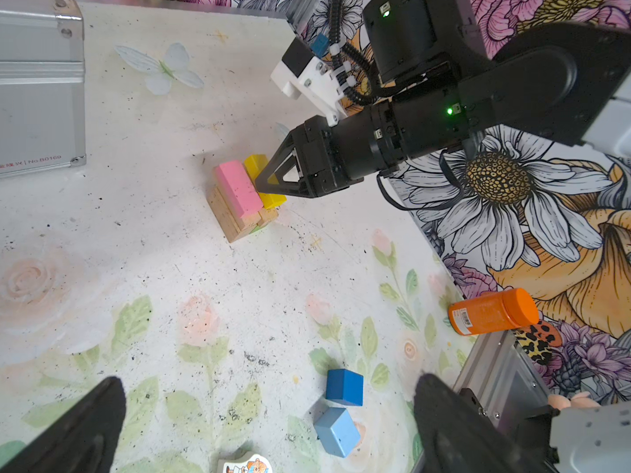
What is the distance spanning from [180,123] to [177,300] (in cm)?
22.2

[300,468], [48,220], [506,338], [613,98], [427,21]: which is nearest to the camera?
[613,98]

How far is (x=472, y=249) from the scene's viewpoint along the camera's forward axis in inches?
25.63

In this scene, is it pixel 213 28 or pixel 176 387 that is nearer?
pixel 176 387

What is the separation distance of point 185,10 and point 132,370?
0.508 metres

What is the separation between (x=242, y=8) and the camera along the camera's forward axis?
0.574 meters

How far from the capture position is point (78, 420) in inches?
2.67

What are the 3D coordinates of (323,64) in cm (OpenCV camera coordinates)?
(0.6, -15.8, 29.0)

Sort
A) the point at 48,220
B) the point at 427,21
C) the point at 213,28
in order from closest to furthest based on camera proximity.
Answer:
the point at 427,21
the point at 48,220
the point at 213,28

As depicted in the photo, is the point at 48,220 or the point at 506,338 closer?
the point at 48,220

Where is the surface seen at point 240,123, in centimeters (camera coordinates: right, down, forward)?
(-11.6, -16.1, 43.5)

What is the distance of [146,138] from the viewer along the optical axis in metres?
0.335

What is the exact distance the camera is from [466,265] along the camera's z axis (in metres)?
0.669

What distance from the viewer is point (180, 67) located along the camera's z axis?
408 mm

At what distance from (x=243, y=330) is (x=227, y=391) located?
58 mm

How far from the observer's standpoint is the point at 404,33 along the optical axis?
231 mm

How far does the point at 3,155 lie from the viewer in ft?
0.705

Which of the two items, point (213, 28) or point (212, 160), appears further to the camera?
point (213, 28)

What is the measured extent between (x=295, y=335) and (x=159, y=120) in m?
0.306

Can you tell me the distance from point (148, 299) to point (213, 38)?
0.418 meters

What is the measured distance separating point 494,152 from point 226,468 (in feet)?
1.941

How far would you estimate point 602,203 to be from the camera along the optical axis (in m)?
0.515

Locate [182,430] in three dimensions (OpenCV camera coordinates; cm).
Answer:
(-12.0, 16.3, 26.0)
